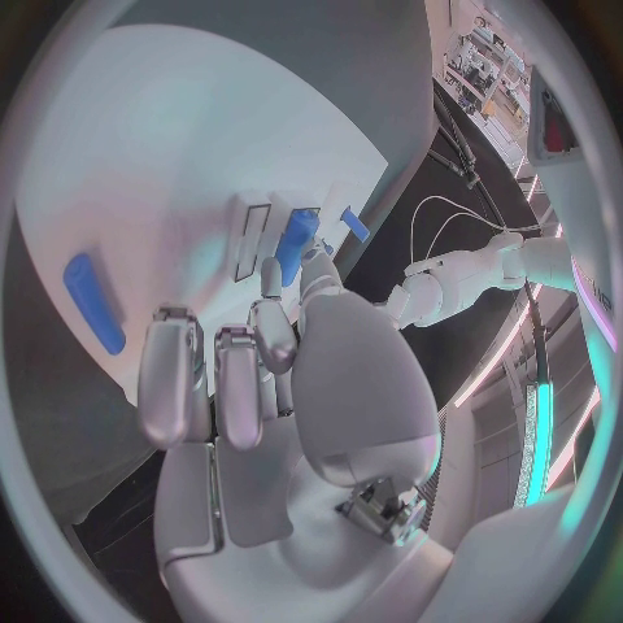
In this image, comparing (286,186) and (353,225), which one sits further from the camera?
(353,225)

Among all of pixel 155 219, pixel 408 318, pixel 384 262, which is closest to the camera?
pixel 155 219

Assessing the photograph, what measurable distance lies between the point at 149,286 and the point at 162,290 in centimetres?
1.0

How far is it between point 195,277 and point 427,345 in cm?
110.0

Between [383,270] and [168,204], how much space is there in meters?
0.765

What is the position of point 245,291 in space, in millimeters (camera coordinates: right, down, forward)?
(-62, -16, 176)

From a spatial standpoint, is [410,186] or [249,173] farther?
[410,186]

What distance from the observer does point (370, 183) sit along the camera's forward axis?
243 mm

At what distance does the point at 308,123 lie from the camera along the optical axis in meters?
0.092

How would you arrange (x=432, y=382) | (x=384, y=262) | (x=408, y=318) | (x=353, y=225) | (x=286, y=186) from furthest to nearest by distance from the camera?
(x=432, y=382) > (x=384, y=262) > (x=408, y=318) > (x=353, y=225) > (x=286, y=186)

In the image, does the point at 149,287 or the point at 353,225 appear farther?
the point at 353,225

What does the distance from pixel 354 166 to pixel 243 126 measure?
0.495ft

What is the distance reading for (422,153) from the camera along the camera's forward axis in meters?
0.384

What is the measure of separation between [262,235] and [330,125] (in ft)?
0.289

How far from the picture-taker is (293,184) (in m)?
0.125

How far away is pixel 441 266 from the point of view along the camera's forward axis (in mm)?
293

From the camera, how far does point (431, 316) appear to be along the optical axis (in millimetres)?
293

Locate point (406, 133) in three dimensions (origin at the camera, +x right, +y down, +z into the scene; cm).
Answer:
(17.4, -24.4, 21.1)

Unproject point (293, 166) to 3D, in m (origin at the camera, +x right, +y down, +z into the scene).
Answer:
(-0.008, -0.084, 0.111)

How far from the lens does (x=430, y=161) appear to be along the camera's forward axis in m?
0.463

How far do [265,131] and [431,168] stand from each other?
72.1 centimetres

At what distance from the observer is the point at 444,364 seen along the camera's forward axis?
84.2cm

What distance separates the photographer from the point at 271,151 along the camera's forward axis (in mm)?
89
